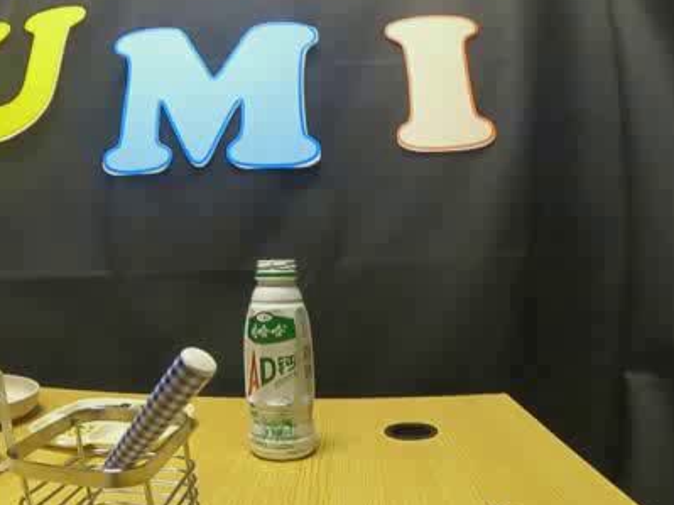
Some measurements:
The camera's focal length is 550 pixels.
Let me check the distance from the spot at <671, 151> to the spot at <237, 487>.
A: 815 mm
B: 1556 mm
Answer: A
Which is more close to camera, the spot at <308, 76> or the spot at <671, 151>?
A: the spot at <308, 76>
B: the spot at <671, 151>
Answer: B
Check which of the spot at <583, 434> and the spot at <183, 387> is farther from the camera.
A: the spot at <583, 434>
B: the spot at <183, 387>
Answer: A
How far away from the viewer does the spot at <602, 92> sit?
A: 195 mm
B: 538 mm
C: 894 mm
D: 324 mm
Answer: C
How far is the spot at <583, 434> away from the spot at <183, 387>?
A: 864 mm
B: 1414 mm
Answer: A
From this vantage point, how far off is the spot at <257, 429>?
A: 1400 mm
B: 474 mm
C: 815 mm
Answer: B
